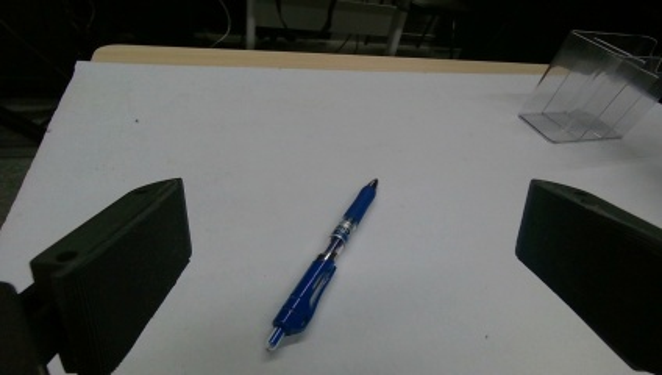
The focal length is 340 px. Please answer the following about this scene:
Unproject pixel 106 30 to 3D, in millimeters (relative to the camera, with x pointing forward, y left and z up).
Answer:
(1525, 1018, 714)

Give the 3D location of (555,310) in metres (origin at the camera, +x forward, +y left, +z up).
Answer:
(0.215, -0.143, -0.078)

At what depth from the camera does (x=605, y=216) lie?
0.237ft

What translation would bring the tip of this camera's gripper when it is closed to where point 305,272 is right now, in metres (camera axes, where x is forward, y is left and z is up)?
(0.085, 0.025, -0.047)

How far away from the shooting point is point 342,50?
202.9 centimetres

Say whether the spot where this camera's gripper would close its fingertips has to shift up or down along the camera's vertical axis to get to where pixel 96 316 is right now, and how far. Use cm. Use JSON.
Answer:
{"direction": "down", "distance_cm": 2.0}

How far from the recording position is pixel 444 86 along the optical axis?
0.445m

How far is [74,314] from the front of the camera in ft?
0.176

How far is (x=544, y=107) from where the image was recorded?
1.317 feet

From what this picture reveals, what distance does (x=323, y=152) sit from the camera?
0.964 feet

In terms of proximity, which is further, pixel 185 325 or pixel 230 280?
pixel 230 280

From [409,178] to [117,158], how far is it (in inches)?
8.93

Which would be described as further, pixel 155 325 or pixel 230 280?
pixel 230 280

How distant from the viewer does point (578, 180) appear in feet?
1.096

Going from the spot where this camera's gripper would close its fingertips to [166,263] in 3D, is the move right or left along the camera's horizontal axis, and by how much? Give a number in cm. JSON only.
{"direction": "left", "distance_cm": 4.8}

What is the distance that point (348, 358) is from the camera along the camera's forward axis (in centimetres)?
17.2

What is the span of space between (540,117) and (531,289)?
0.271 meters

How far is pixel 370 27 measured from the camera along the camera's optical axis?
1711 millimetres

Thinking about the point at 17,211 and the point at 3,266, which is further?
the point at 17,211

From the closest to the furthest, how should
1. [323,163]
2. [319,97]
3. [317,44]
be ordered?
1. [323,163]
2. [319,97]
3. [317,44]

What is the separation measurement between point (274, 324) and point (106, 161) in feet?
0.570

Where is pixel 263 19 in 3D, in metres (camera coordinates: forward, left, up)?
(1.530, 0.309, 0.763)

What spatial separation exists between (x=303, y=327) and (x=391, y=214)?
0.364ft

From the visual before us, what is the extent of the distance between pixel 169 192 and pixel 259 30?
2.068m

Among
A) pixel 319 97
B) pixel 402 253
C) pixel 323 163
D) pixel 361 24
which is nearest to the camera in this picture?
pixel 402 253

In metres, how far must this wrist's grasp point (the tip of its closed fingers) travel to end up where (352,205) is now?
0.130

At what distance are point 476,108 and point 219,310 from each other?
0.369 meters
